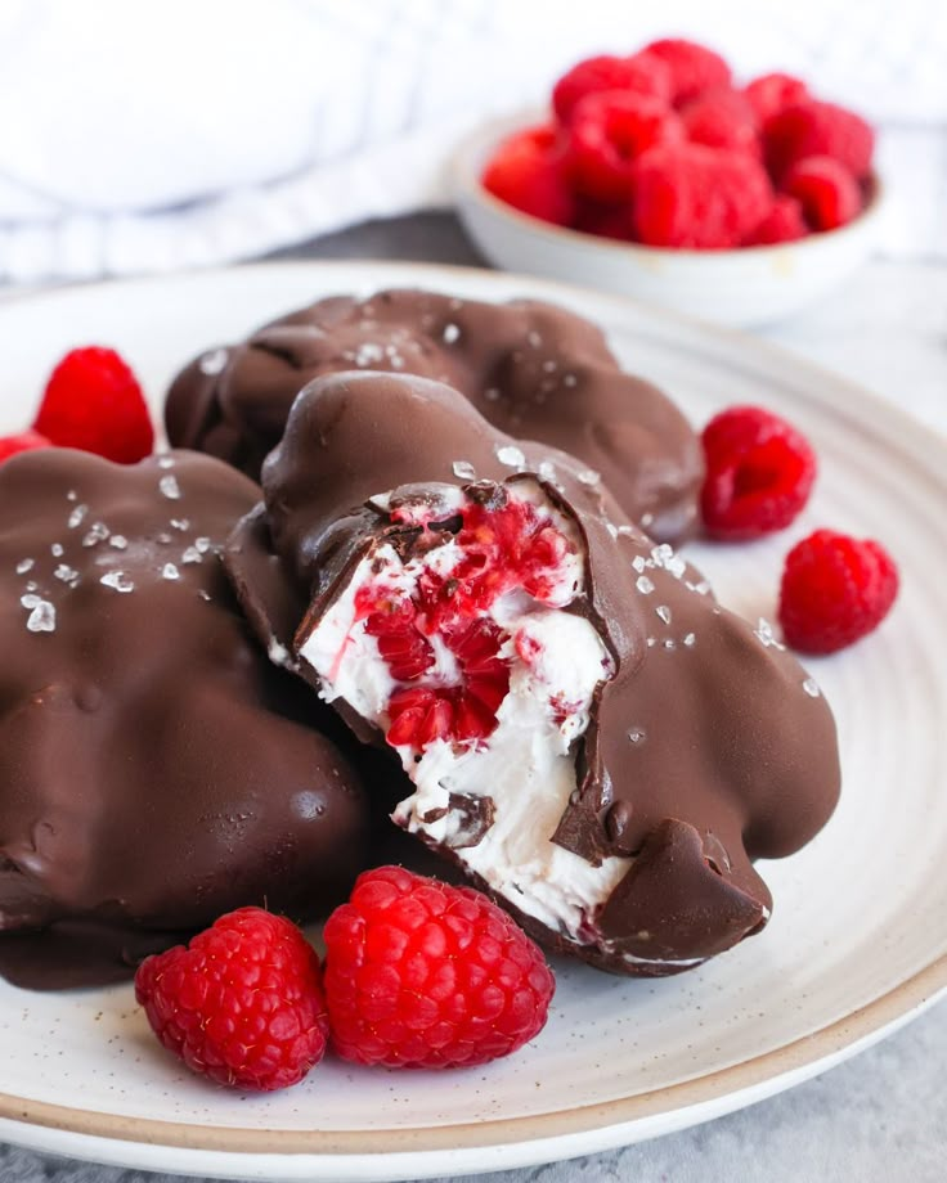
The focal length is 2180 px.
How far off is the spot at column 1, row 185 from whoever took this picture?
42.7 centimeters
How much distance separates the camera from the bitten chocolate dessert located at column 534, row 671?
23.7 centimeters
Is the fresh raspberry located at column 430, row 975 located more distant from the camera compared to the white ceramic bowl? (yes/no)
no
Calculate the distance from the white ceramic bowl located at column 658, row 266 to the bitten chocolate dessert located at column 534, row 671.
17.8 centimeters
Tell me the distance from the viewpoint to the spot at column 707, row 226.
40.6 centimeters
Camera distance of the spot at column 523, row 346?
31.5 centimeters
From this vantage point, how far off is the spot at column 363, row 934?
22.8 centimeters
